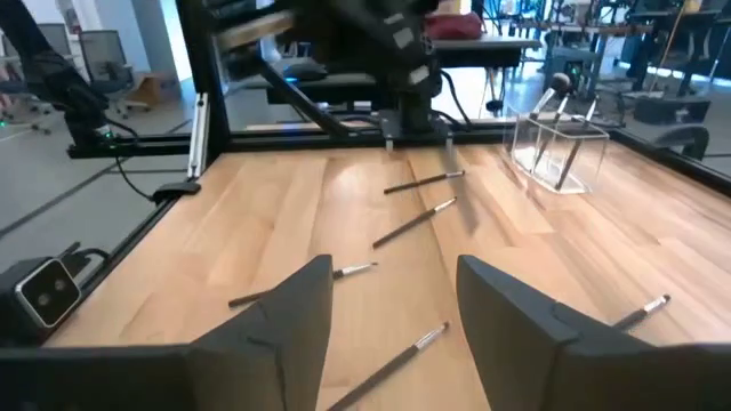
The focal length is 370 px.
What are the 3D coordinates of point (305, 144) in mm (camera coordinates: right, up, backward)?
(-104, 117, -678)

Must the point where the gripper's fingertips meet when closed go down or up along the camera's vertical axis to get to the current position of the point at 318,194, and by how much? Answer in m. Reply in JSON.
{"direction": "up", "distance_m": 0.038}

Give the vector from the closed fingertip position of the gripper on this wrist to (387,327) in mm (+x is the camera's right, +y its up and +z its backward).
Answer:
(10, -76, -189)

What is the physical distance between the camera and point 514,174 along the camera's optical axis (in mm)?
561

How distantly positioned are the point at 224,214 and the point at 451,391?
0.346 meters

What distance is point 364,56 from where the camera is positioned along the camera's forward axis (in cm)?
23.4

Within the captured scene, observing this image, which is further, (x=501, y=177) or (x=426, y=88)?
(x=426, y=88)

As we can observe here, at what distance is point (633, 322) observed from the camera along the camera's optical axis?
0.293 metres

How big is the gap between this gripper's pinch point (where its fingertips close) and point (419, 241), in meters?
0.302

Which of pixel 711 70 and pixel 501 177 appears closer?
pixel 501 177

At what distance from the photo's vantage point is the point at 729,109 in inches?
145.21

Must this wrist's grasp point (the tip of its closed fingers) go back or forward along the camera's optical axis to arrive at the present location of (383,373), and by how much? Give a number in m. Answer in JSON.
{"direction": "forward", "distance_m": 0.149}

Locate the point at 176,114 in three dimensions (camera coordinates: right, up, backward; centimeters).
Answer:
(-196.0, 99.0, -389.6)

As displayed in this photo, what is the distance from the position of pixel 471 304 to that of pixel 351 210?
38.0 centimetres

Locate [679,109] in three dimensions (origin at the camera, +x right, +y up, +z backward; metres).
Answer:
(3.024, 0.952, -3.516)

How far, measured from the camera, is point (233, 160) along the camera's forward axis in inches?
25.48

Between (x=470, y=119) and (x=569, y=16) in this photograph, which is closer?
(x=470, y=119)

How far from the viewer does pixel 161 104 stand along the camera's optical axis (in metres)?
4.377

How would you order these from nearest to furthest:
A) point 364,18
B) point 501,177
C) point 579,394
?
point 579,394 < point 364,18 < point 501,177

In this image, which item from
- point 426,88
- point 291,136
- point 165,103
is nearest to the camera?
point 426,88

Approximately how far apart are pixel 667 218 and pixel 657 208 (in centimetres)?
2.6

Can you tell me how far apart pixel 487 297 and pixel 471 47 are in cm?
101.6

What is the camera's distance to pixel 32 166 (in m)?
2.982

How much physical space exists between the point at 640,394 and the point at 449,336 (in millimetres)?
256

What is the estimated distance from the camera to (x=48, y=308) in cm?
29.1

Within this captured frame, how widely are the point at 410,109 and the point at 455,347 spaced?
0.474 m

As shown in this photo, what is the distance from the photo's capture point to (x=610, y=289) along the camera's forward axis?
33.0cm
